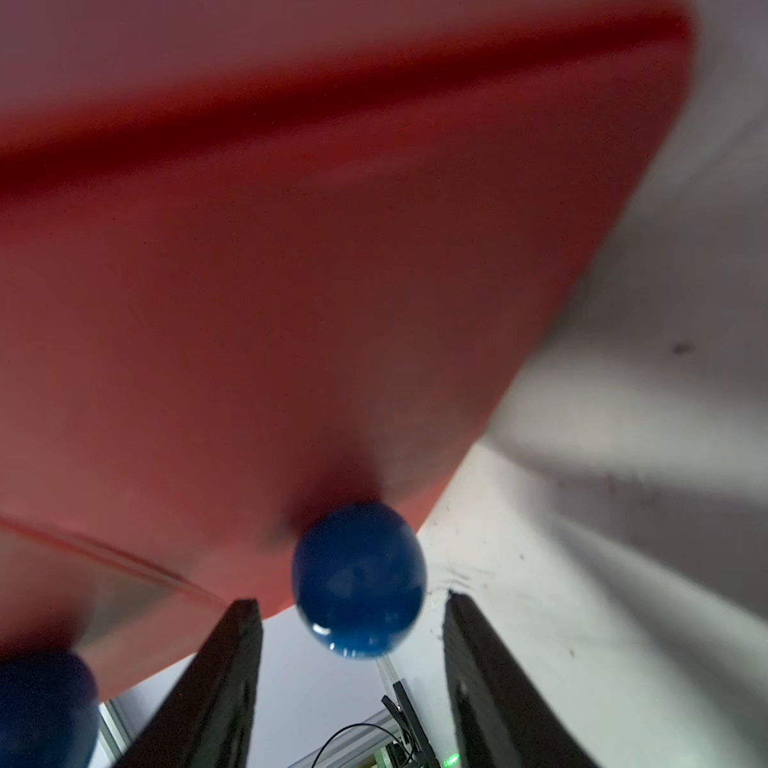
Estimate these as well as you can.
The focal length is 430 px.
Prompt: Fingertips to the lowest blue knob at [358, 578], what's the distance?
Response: 1.6 centimeters

